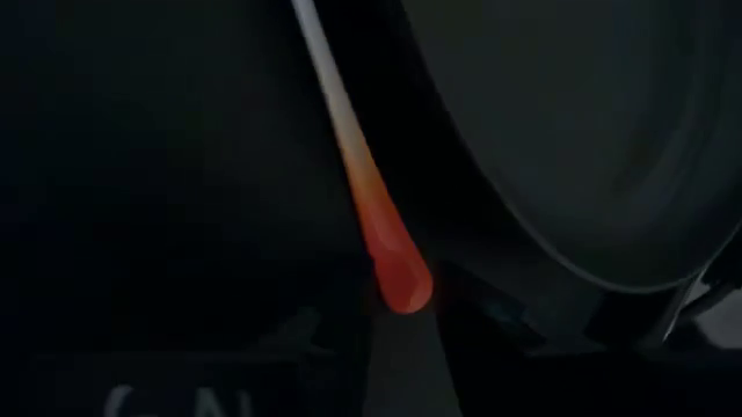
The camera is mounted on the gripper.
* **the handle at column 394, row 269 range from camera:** 4.2 inches.
